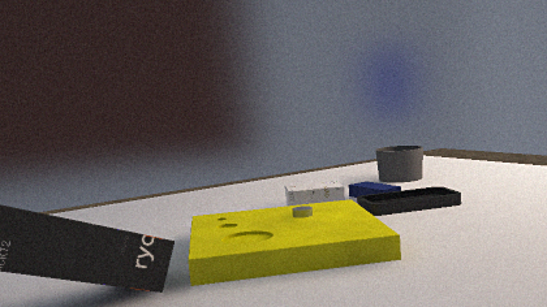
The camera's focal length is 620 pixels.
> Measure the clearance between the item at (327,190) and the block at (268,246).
approximately 72 millimeters
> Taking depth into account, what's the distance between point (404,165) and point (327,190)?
approximately 178 millimeters
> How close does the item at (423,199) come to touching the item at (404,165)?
approximately 123 millimeters
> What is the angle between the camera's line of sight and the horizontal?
approximately 6 deg
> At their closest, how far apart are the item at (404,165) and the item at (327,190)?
approximately 124 millimeters
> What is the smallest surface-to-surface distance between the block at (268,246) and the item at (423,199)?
approximately 22 millimeters
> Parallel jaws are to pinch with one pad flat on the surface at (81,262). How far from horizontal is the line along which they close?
approximately 0 deg
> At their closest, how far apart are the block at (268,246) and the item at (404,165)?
approximately 222 millimeters
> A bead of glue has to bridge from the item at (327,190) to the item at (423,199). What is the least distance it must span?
approximately 20 millimeters
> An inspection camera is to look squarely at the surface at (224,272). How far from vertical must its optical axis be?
approximately 90 deg
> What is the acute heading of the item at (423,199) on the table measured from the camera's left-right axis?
approximately 11 deg
